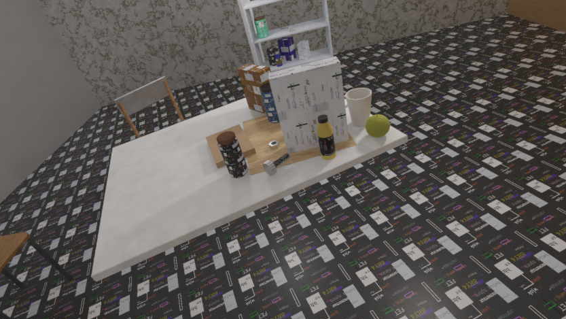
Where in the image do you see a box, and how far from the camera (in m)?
(253, 84), 1.281 m

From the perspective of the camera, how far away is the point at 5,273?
1982mm

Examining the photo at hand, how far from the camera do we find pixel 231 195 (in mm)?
943

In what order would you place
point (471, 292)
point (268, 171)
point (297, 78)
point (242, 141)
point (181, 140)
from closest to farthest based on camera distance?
point (297, 78), point (268, 171), point (242, 141), point (181, 140), point (471, 292)

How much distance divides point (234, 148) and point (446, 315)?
1.224 meters

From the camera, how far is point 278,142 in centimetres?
110.0

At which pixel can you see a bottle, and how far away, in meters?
[325, 138], 0.931 meters

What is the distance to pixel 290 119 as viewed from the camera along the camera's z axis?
0.978m

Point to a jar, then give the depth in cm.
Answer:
[232, 154], 94.9 cm

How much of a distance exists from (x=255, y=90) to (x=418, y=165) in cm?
144.7

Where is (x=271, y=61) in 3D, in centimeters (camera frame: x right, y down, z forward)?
(-9.4, -77.6, 243.7)

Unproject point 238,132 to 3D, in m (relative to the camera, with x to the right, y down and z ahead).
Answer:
(-0.177, -0.104, 1.203)

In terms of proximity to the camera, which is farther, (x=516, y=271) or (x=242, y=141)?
(x=516, y=271)

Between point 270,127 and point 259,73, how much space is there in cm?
21.4

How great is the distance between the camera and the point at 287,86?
916 millimetres

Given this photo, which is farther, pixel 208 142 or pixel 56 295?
pixel 56 295

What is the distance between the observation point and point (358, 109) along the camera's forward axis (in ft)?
3.430

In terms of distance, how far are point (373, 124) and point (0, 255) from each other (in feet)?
6.827

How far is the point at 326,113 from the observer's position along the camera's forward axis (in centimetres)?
97.6

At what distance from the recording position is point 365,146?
3.264 ft
